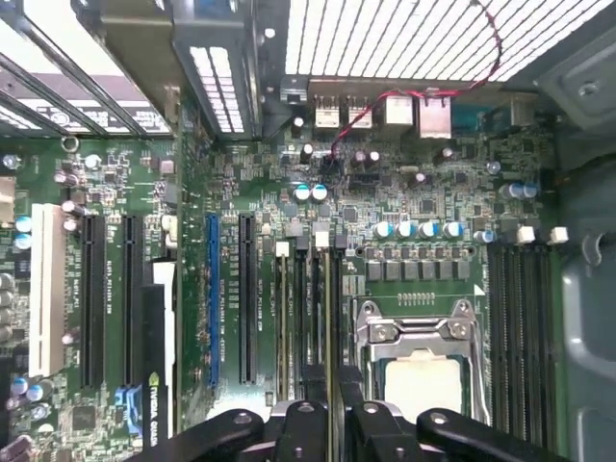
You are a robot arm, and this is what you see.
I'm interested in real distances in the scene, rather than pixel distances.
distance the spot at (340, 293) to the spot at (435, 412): 10.8 cm
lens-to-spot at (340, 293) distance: 21.3 cm
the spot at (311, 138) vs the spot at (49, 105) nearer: The spot at (49, 105)
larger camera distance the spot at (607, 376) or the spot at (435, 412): The spot at (607, 376)
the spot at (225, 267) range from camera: 21.1 cm
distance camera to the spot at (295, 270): 21.1 cm
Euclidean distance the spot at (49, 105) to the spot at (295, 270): 13.9 cm
